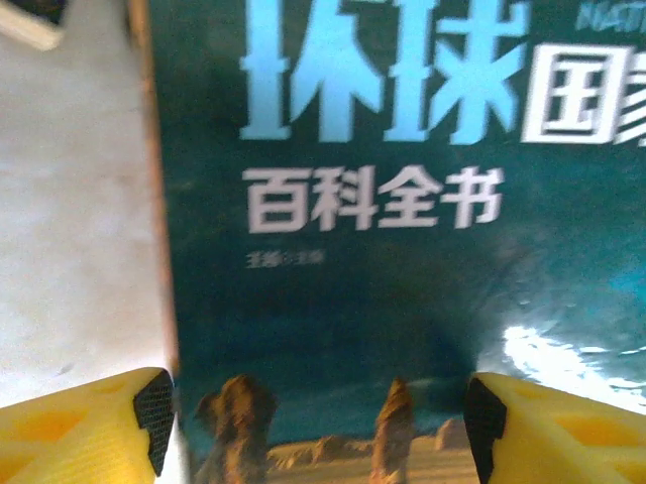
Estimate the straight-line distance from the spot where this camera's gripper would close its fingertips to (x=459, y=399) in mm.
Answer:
34

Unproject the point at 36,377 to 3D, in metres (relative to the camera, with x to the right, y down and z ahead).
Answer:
(-0.135, 0.064, 0.190)

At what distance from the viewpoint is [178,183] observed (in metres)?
0.075

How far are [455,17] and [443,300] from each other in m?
0.056

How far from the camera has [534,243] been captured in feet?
0.282

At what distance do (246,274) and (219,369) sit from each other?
2.3 cm

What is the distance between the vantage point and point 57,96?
18.8 cm

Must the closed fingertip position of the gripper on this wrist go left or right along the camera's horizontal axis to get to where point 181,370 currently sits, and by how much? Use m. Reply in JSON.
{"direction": "left", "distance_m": 0.030}

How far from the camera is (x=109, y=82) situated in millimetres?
204

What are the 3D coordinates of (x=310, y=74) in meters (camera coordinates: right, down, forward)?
(-0.001, -0.031, 0.072)

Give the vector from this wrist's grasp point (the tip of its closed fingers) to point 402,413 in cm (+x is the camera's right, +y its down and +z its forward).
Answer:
(2.0, 0.6, 0.1)

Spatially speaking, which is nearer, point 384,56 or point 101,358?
point 384,56

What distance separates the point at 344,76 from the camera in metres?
0.073

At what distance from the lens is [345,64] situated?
72 millimetres

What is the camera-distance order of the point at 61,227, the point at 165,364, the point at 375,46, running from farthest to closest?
1. the point at 165,364
2. the point at 61,227
3. the point at 375,46

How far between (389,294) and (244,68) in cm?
5.3

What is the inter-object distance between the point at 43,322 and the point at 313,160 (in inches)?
7.17

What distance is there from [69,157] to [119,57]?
60 mm

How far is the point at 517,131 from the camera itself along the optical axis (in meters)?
0.079

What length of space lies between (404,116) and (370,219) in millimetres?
21

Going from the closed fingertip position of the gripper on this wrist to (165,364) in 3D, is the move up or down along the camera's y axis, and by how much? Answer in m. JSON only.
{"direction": "down", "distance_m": 0.036}

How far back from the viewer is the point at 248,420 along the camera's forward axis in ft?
0.299

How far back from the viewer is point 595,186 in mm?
83

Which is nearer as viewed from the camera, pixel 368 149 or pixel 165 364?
pixel 368 149

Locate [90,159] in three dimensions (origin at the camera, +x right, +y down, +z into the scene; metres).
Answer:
(-0.115, -0.043, 0.200)

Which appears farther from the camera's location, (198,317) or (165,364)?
(165,364)

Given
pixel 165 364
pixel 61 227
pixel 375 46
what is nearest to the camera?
pixel 375 46
